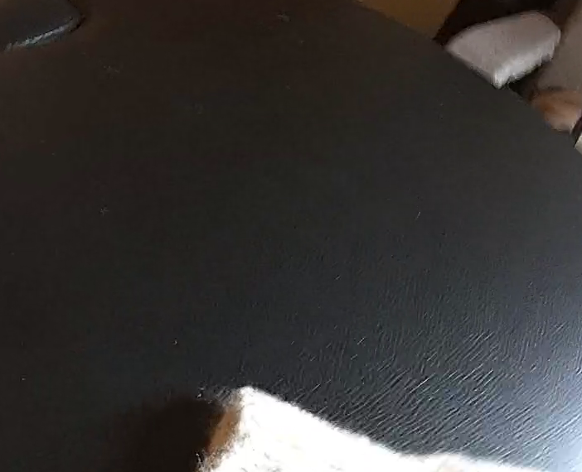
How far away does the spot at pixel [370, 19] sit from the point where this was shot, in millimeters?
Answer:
374mm
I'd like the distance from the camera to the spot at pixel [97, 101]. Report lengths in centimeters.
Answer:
22.4cm
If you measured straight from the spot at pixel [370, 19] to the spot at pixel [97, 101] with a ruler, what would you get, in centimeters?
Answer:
23.9cm
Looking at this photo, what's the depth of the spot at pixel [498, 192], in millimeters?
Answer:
257mm
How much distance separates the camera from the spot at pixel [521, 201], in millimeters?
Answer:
260mm
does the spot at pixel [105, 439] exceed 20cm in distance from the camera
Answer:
no
